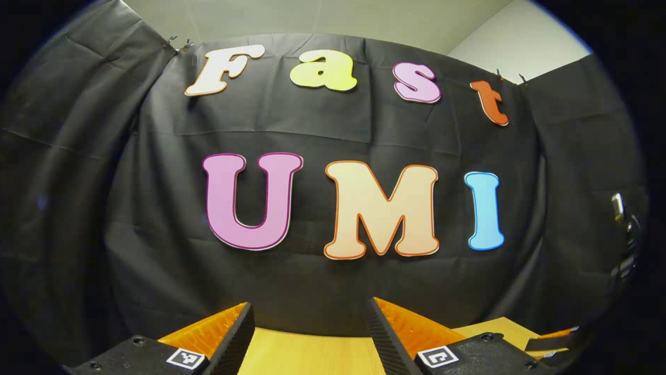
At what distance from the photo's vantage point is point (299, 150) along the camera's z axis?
25.40 inches

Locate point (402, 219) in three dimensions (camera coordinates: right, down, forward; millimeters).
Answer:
(199, 101, 611)

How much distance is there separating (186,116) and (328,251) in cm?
72.7

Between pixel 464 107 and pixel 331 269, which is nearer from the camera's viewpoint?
pixel 331 269

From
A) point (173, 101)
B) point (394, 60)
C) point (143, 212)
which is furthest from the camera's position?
point (394, 60)

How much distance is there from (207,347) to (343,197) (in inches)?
21.75

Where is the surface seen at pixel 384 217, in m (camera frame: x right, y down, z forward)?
(0.143, 0.091, 0.606)

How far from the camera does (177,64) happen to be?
2.362 ft

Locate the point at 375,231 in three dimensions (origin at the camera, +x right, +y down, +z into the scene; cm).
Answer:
(11.9, 13.4, 59.9)

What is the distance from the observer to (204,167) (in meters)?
0.611

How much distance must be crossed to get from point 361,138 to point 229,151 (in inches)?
15.99

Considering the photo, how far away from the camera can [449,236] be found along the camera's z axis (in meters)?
0.599

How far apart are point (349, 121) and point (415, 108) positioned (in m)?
0.257

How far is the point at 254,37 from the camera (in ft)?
2.614

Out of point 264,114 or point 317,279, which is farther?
point 264,114

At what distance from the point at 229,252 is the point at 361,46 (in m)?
1.036

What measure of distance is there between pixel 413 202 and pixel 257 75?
2.428 feet

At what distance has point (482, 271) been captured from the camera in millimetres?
582

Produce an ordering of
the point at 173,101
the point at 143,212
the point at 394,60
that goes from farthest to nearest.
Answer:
the point at 394,60 > the point at 173,101 > the point at 143,212

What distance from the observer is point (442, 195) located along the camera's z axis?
62.4cm

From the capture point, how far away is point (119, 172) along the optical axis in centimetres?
55.3

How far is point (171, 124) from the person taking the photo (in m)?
0.641
